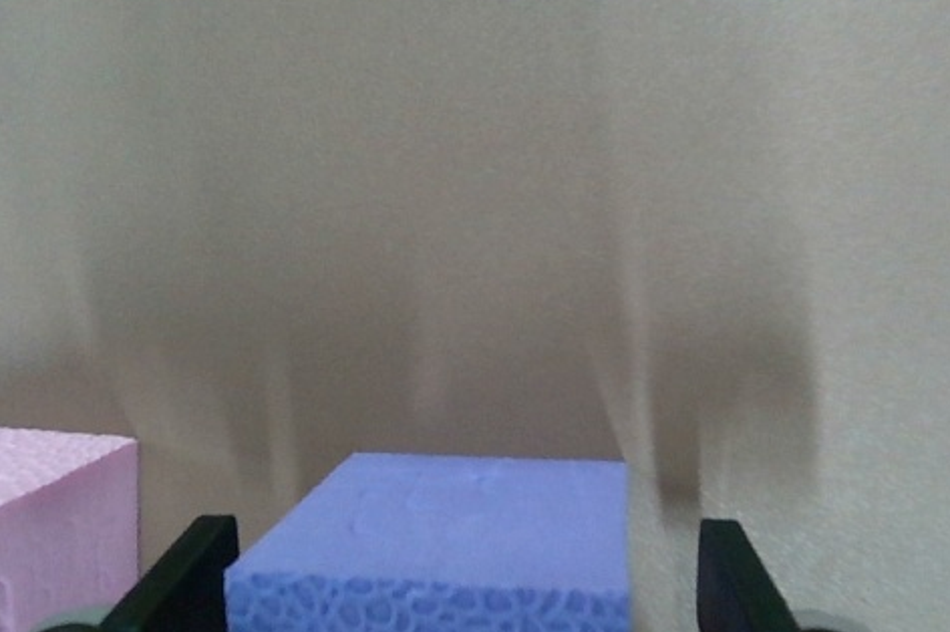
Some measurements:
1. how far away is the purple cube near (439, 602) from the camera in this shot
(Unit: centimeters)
about 11 cm
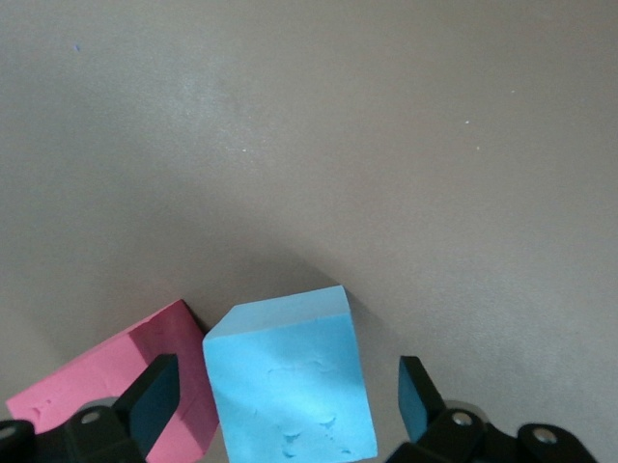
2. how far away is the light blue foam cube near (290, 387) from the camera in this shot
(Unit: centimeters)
about 15 cm
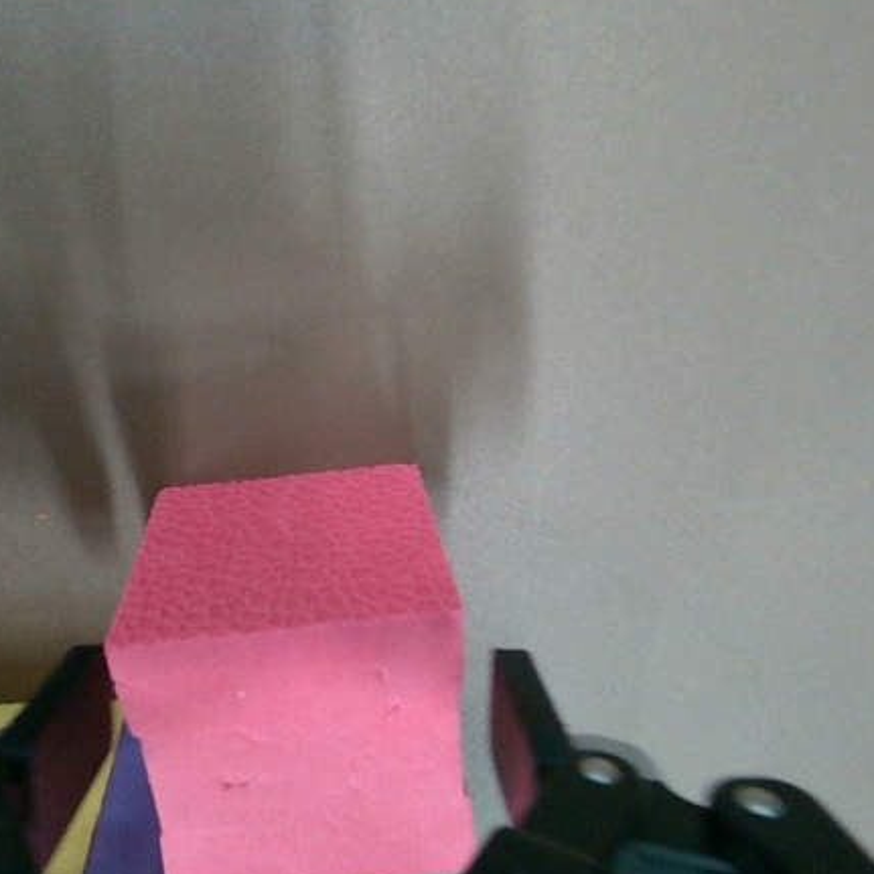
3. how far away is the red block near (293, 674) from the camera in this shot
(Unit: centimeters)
about 13 cm
